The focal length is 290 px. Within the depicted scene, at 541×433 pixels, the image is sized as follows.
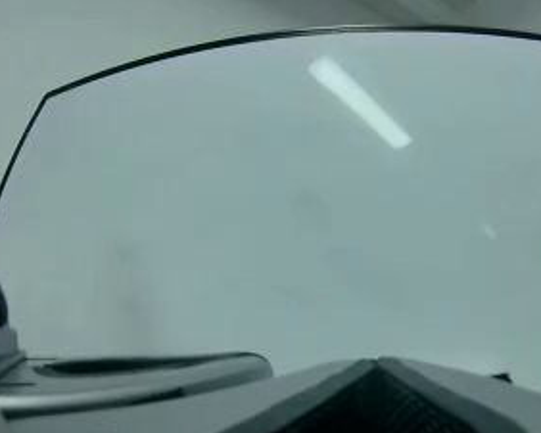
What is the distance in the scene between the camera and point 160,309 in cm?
29.0

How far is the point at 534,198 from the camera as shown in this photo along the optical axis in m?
0.210

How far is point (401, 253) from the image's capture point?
23.8 centimetres

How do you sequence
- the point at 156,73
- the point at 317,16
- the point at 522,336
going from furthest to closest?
the point at 317,16
the point at 156,73
the point at 522,336

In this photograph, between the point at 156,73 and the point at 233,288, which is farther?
the point at 156,73

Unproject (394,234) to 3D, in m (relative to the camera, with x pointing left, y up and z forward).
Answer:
(-0.111, -0.017, 0.246)

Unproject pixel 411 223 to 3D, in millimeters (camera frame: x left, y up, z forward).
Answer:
(-128, -7, 245)

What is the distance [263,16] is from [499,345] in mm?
1579

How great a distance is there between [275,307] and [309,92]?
0.828 feet

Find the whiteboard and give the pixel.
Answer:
(340, 215)

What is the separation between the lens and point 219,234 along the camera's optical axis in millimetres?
301

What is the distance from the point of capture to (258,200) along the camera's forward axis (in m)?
0.303

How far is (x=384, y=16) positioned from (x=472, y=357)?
2245mm

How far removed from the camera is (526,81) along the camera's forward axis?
10.28 inches

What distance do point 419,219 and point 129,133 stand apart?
15.35 inches

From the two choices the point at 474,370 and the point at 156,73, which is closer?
the point at 474,370

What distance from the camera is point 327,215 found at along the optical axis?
0.274 m

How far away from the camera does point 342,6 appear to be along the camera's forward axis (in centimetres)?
158.1
